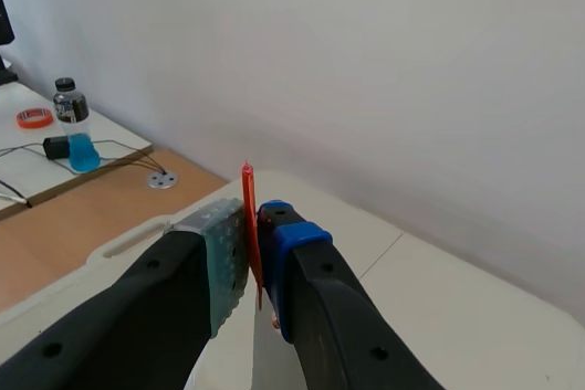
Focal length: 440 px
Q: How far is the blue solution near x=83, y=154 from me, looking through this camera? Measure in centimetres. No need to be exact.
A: About 106 cm from the camera.
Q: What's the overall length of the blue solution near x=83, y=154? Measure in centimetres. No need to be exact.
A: 9 cm end to end.
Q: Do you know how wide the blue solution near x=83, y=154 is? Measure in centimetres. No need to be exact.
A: 6 cm or so.
